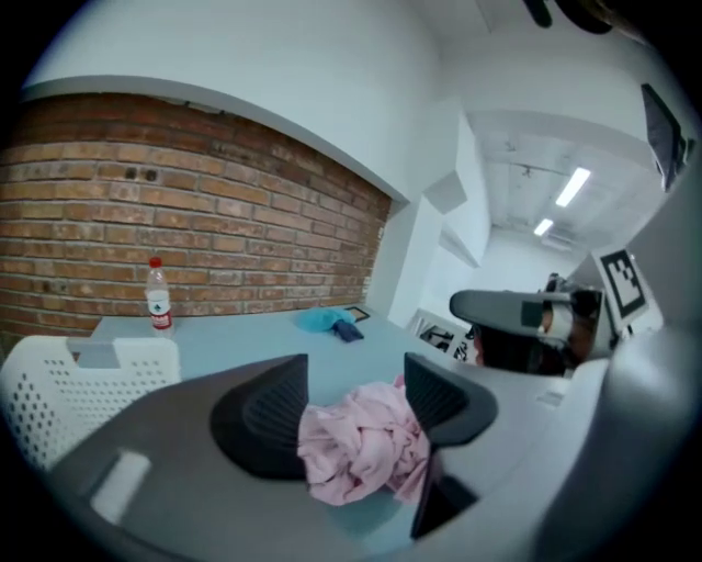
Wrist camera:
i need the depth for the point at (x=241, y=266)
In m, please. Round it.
Roughly 0.52 meters.
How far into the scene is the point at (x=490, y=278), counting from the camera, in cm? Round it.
397 centimeters.
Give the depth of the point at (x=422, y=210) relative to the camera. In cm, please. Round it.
Its depth is about 87 centimeters.
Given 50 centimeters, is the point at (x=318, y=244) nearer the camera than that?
No.
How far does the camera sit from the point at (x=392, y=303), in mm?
It's roughly 933 millimeters from the lens.
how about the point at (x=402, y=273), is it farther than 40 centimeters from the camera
Yes.
